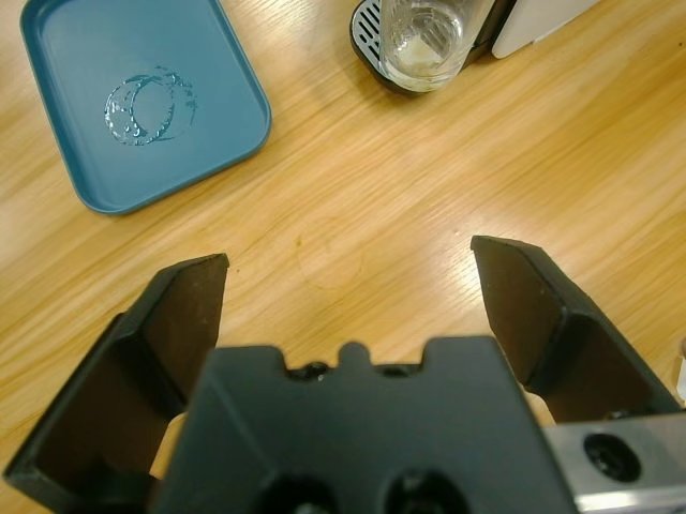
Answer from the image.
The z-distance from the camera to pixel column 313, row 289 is 10.0 in.
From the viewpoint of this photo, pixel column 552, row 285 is 3.0 in away.
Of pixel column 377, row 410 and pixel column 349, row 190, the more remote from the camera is pixel column 349, row 190.
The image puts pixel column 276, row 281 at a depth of 10.0 in.
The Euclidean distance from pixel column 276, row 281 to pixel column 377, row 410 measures 8.6 in.
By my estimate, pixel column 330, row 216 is 10.2 in from the camera.
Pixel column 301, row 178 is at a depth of 10.3 in.
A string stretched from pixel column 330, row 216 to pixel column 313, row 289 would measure 2.4 in.
